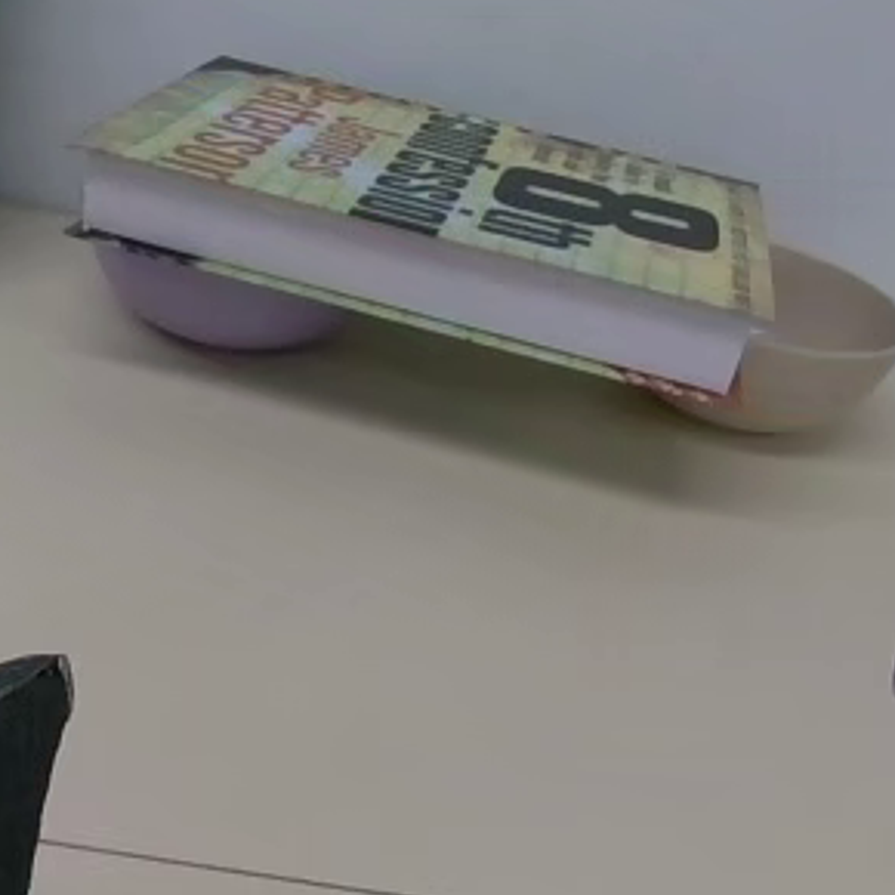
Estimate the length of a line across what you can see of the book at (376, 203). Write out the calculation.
True span ≈ 26.5 cm
Edges: (89, 133), (770, 300)
Apparent span = √((770 − 89)² + (300 − 133)²) = 701 px
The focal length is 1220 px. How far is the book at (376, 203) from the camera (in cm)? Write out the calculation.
Distance from the camera = focal length × true span / apparent span = 1220 × 26.5 / 701 = 46.1 cm
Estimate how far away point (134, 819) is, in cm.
29.6
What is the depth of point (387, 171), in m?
0.485
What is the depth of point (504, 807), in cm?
32.3
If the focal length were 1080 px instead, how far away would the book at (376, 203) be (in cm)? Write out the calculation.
Distance from the camera = focal length × true span / apparent span = 1080 × 26.5 / 701 = 40.8 cm
